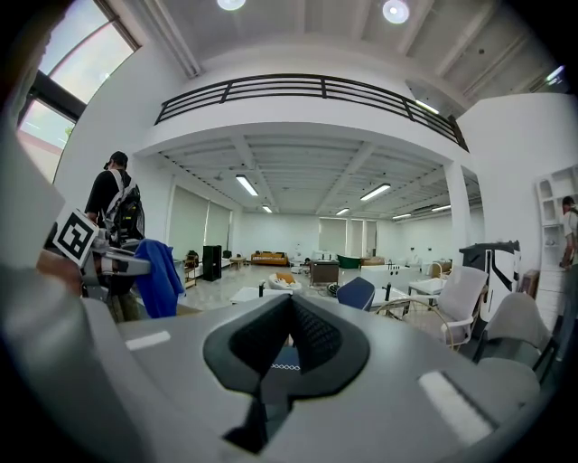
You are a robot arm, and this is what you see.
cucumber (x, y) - Not found.
the chair located at (357, 294) camera range - 0.90 metres.
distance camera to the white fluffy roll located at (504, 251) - Not in frame.
